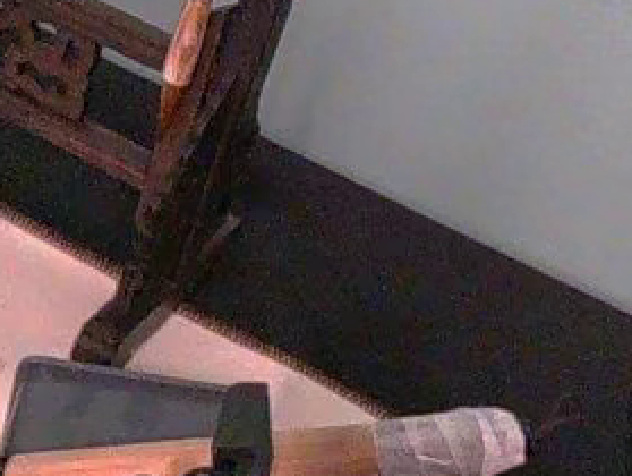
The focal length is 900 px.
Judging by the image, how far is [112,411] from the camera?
24.7cm

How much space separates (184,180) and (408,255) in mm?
170

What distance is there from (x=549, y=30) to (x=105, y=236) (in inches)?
8.83

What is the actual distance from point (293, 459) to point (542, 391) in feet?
0.698

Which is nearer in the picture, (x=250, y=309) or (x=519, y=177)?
(x=250, y=309)

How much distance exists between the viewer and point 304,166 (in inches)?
18.88

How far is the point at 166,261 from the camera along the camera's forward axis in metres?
0.324

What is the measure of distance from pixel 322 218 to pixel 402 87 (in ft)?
0.262

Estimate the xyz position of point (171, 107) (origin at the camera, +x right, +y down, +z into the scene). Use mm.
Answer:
(-48, -44, 300)

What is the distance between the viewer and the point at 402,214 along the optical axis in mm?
472

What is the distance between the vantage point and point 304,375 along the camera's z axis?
1.154 ft

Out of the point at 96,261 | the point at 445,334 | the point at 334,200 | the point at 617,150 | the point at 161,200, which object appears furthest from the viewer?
the point at 334,200

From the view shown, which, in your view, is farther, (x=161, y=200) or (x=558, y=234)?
(x=558, y=234)

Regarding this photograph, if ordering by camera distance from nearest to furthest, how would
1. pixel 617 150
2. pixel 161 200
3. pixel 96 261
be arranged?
pixel 161 200, pixel 96 261, pixel 617 150

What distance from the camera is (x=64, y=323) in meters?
0.339

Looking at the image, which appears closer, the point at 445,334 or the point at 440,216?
the point at 445,334

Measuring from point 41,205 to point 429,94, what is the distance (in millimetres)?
194

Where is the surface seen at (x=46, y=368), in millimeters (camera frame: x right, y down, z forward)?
(-71, 34, 252)

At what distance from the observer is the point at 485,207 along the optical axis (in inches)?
18.55

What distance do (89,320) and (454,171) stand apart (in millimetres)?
224

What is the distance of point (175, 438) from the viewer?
24.7 cm

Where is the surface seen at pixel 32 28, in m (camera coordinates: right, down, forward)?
(-0.100, -0.075, 0.323)

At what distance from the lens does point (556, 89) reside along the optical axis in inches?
16.82
